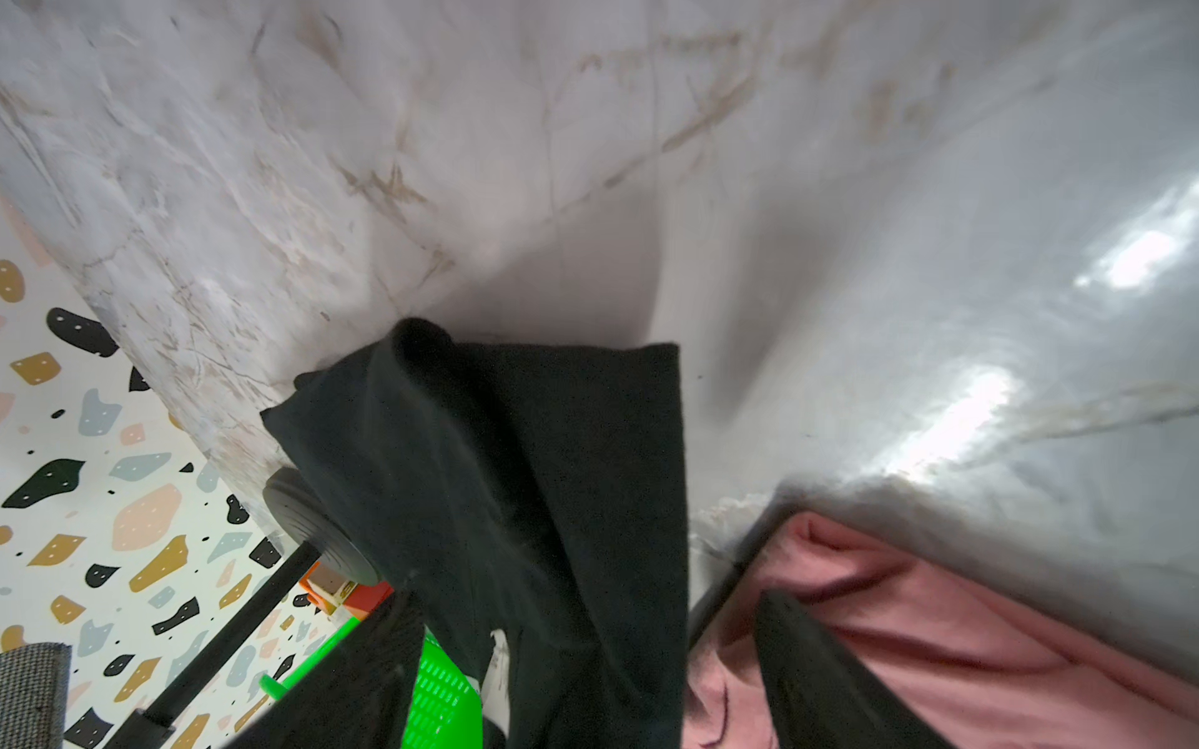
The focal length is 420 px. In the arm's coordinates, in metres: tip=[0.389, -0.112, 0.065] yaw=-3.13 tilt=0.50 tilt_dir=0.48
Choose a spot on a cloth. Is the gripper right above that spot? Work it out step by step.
Cloth: pixel (1001, 677)
Going straight down, the gripper lands at: (664, 449)
Error right in the picture ≈ 0.086 m
Error up in the picture ≈ -0.008 m
Picture right, in the arm's axes = (cos(yaw), sin(yaw)) = (cos(-3.13), sin(-3.13)) = (-1.000, -0.012)
Picture up, in the arm's axes = (-sin(yaw), cos(yaw)) = (0.012, -1.000)
Move = error right × picture right + error up × picture up = 0.086 × (-1.000, -0.012) + (-0.008) × (0.012, -1.000) = (-0.086, 0.007) m
Target = tip + move = (0.389, -0.112) + (-0.086, 0.007) = (0.303, -0.105) m
Distance to move = √((-0.086)² + 0.007²) = 0.086 m
Lined up (within 0.02 m)? 0.086 ≥ 0.02, so no
